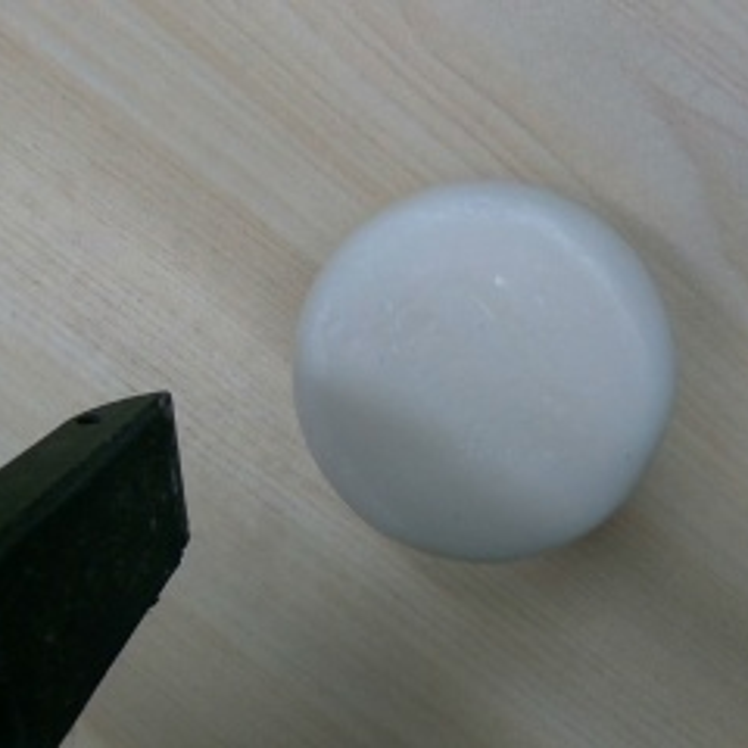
the round white soap at 487,353 how wide
Roughly is fine.
Answer: I'd estimate 6 cm.
Estimate the camera's range to the round white soap at 487,353. Roughly is fine.
Answer: I'd estimate 11 cm.
